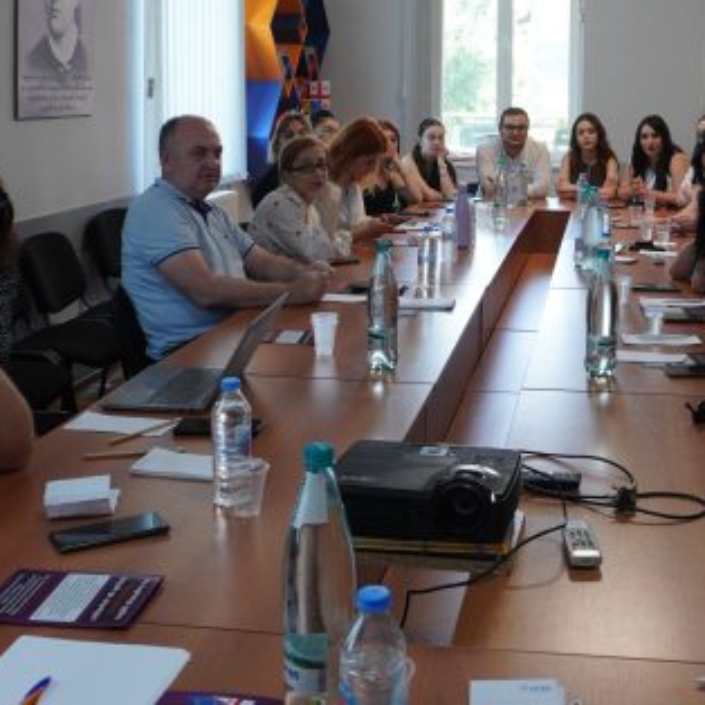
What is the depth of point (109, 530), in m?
2.119
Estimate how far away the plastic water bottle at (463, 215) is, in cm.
628.5
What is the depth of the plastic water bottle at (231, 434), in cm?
237.3
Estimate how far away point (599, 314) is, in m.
3.365
